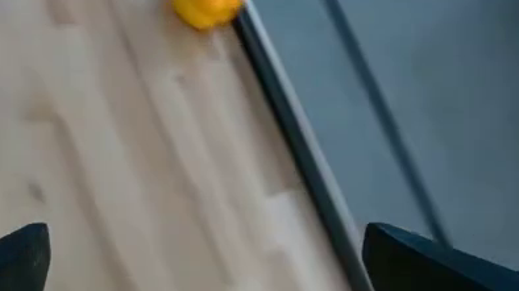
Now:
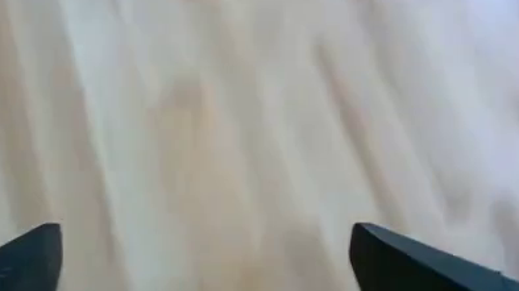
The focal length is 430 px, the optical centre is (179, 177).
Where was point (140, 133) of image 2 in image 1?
out of view
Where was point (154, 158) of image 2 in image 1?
out of view
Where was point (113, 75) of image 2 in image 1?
out of view
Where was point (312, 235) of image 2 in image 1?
out of view
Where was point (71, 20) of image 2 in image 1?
out of view
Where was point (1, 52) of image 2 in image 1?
out of view
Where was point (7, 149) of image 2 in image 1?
out of view
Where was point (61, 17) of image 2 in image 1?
out of view
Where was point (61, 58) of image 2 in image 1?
out of view
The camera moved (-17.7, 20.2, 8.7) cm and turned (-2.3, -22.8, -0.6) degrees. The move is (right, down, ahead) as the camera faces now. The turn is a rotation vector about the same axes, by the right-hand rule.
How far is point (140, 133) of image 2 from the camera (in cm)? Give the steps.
Same point in image 1: out of view, so can't triangulate
Depth ≈ 31.5 cm
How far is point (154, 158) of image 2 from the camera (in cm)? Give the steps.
Same point in image 1: out of view, so can't triangulate
Depth ≈ 31.0 cm
